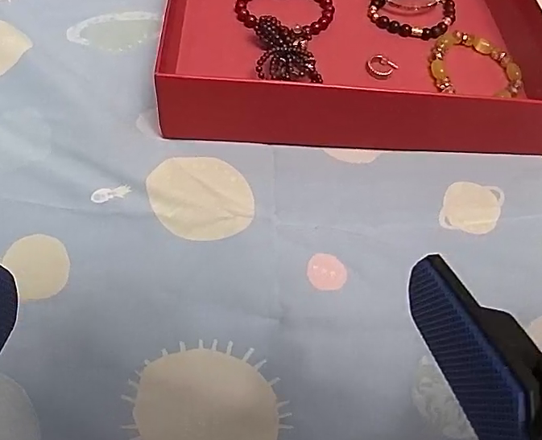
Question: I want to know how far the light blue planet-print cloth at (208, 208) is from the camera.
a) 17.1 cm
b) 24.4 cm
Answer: b

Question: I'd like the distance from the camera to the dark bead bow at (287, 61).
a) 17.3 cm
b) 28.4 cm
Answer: b

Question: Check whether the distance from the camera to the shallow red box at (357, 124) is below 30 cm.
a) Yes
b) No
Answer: a

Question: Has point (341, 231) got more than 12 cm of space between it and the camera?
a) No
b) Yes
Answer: b

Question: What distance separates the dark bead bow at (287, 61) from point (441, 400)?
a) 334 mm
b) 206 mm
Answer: b

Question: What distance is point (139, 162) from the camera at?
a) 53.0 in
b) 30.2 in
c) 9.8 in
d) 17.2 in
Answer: c

